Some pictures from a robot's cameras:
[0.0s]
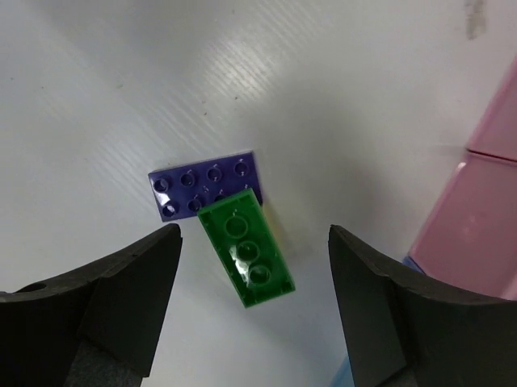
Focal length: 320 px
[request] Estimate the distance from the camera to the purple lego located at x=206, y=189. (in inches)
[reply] 7.4 inches
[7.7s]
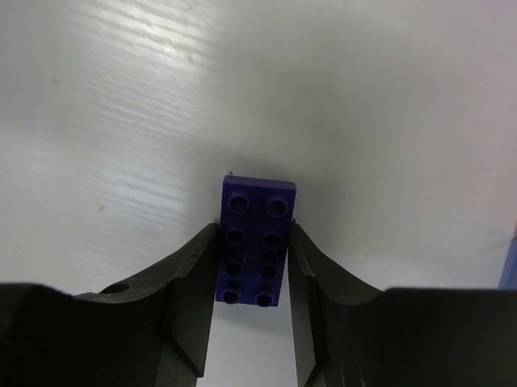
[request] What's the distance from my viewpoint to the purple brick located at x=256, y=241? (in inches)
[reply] 5.4 inches
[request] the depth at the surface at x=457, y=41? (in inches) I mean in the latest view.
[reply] 5.0 inches
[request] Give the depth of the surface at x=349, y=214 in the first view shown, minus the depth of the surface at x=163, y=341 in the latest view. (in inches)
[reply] 5.2 inches
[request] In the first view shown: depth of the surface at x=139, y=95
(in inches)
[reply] 7.2 inches
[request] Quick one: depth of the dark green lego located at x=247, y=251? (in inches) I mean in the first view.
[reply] 7.0 inches
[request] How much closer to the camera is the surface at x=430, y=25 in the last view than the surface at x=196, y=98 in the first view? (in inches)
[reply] 2.4 inches
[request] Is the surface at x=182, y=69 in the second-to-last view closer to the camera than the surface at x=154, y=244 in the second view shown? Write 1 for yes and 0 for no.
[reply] 0
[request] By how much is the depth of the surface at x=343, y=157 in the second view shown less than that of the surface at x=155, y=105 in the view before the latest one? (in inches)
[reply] 1.7 inches
